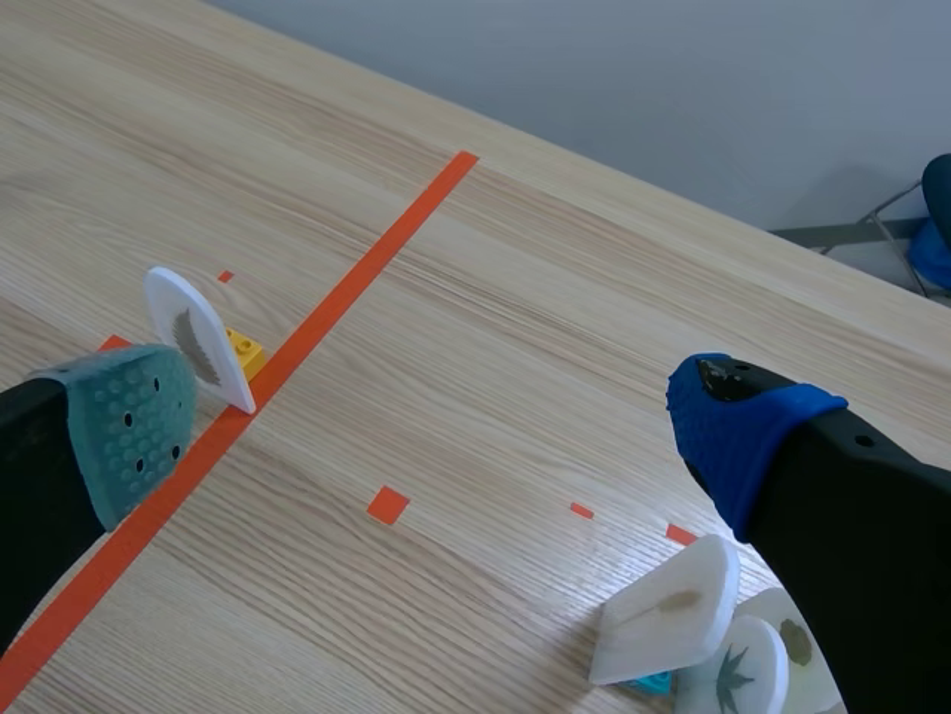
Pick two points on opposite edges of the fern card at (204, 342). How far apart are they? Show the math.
Real size ≈ 8.9 cm
Edges: (144, 277), (250, 391)
Size in the image = √((250 − 144)² + (391 − 277)²) = 156 px
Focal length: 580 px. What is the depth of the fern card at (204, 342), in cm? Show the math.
Depth = focal length × real size / size in the image = 580 × 8.9 / 156 = 33.1 cm
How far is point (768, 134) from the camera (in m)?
1.247
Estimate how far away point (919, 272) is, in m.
1.638
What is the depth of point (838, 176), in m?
1.385
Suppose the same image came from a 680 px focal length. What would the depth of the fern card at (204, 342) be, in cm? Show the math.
Depth = focal length × real size / size in the image = 680 × 8.9 / 156 = 38.8 cm
